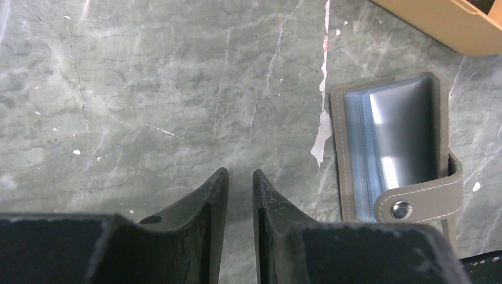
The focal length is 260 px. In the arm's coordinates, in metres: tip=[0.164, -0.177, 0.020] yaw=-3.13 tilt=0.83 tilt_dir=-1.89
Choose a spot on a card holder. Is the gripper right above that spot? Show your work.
Card holder: pixel (399, 168)
Going straight down, the gripper lands at: (232, 168)
Gap right in the image ≈ 0.093 m
Gap up in the image ≈ 0.003 m
Image right, in the arm's axes = (cos(yaw), sin(yaw)) = (cos(-3.13), sin(-3.13)) = (-1.000, -0.012)
Image up, in the arm's axes = (-sin(yaw), cos(yaw)) = (0.012, -1.000)
Move = gap right × image right + gap up × image up = 0.093 × (-1.000, -0.012) + 0.003 × (0.012, -1.000) = (-0.093, -0.004) m
New position = tip + move = (0.164, -0.177) + (-0.093, -0.004) = (0.071, -0.181) m
Length of the move = √((-0.093)² + (-0.004)²) = 0.093 m
Lined up (within 0.02 m)? 0.093 ≥ 0.02, so no
